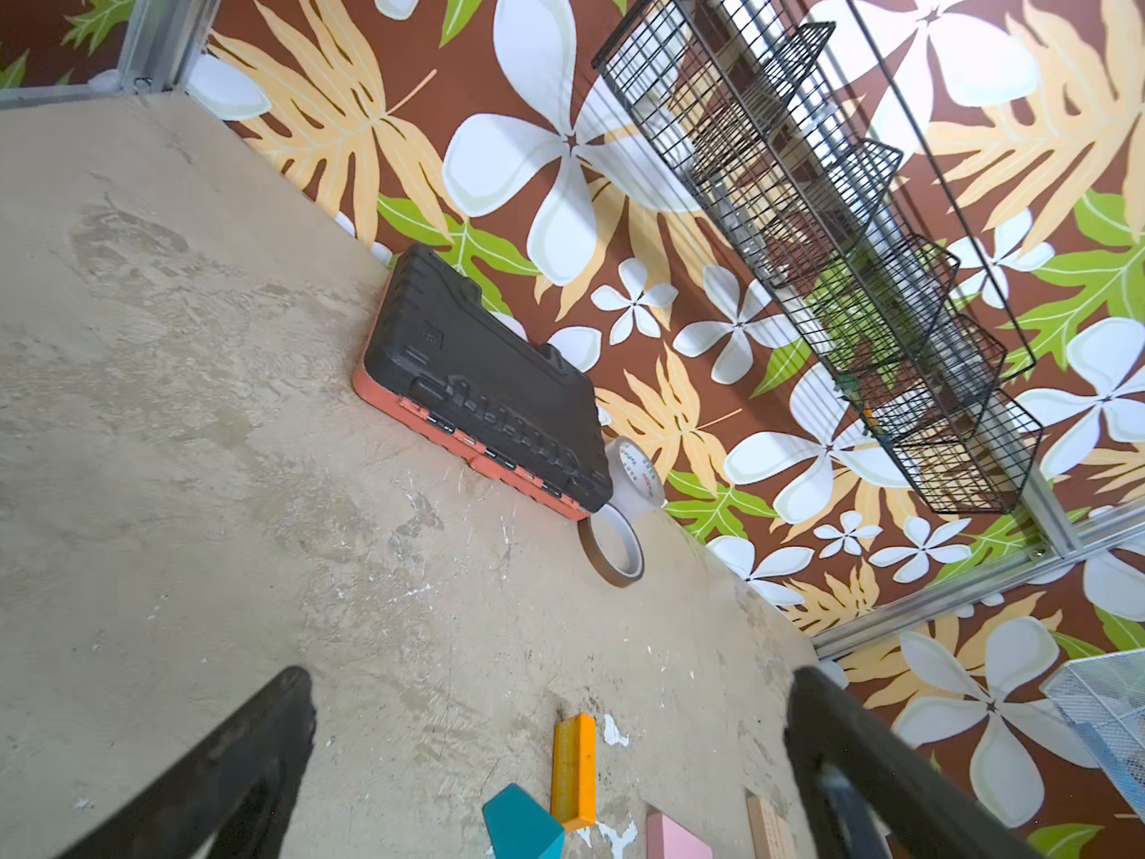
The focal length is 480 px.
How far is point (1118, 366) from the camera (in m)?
0.57
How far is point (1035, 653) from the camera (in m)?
0.69
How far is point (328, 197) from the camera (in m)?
0.53
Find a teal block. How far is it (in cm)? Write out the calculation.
Position in the image: (527, 833)
Edges: (485, 821), (557, 821)
Apparent size = 557 - 485 = 72 px
True size: about 4.1 cm
Depth = focal length * true size / apparent size = 480 * 4.1 / 72 = 27.3 cm
